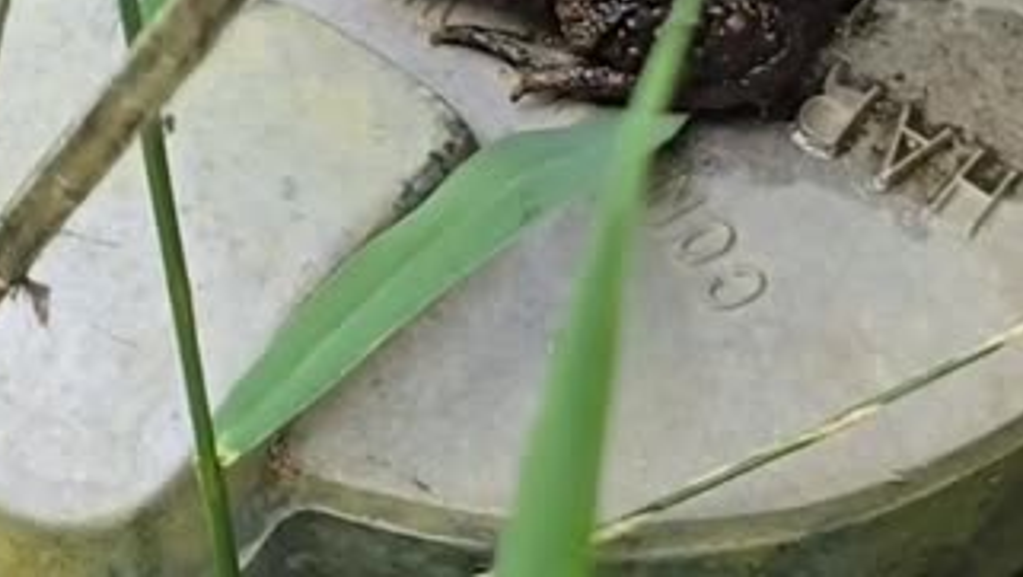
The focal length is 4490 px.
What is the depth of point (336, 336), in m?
0.513
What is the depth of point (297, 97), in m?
0.577
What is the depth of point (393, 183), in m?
0.566
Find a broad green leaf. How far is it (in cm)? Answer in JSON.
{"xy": [415, 269], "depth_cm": 51.4}
